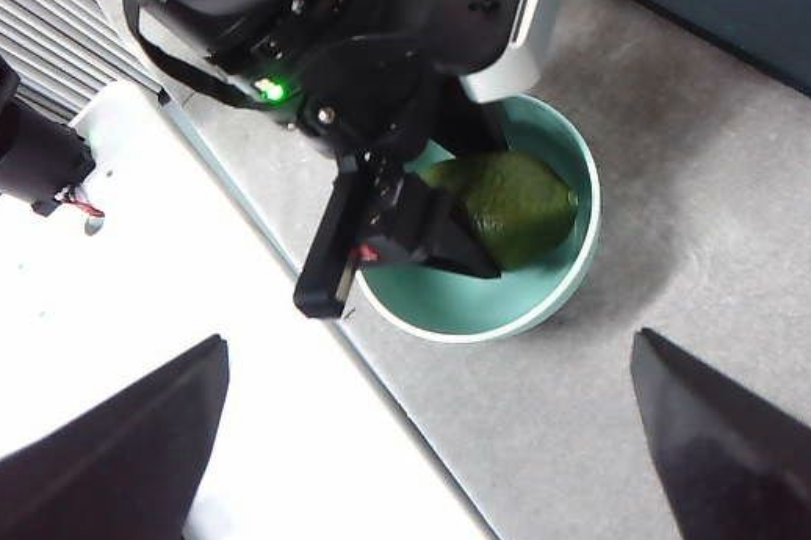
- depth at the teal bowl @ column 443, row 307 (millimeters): 339
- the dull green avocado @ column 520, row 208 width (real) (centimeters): 5.4
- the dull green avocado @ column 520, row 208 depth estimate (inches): 11.8
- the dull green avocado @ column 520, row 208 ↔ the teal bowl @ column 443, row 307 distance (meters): 0.070
